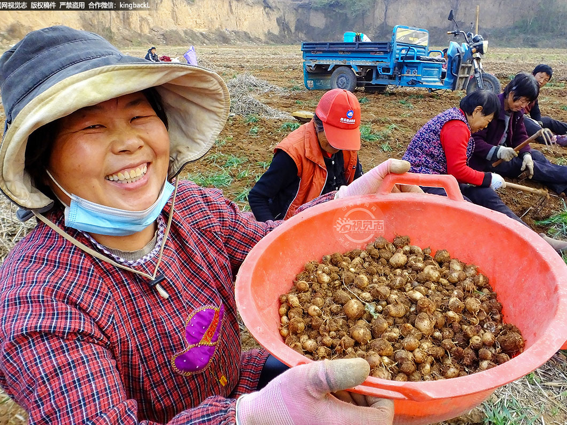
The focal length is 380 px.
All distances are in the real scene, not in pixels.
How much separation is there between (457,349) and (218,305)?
0.81 meters

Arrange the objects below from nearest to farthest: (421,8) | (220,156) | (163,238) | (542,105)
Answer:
(163,238) < (220,156) < (542,105) < (421,8)

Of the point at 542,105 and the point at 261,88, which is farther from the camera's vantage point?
the point at 261,88

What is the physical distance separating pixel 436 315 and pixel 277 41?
46510mm

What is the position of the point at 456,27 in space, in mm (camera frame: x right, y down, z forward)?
(4117, -4394, 9010)

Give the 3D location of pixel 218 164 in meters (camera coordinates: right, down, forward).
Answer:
(-0.92, -0.68, 5.36)

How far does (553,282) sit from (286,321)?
820 millimetres

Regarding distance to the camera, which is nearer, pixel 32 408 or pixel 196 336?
pixel 32 408

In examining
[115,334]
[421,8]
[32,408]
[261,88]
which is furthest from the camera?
[421,8]

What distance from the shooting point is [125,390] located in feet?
3.75

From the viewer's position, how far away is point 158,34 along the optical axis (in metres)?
31.4

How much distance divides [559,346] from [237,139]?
19.3 feet

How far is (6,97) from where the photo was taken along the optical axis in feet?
3.10

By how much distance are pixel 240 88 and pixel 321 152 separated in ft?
24.7

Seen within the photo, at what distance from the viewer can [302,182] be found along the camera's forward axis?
8.92 ft

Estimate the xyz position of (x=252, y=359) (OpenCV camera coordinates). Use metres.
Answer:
(-0.13, 0.61, 1.59)

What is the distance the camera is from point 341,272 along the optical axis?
58.8 inches

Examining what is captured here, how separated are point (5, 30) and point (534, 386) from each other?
29692 mm

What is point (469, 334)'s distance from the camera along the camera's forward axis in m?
1.23

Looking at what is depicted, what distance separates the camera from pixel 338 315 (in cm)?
136

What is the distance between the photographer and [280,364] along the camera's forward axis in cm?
156

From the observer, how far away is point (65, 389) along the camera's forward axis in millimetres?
869

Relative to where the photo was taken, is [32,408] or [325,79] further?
[325,79]
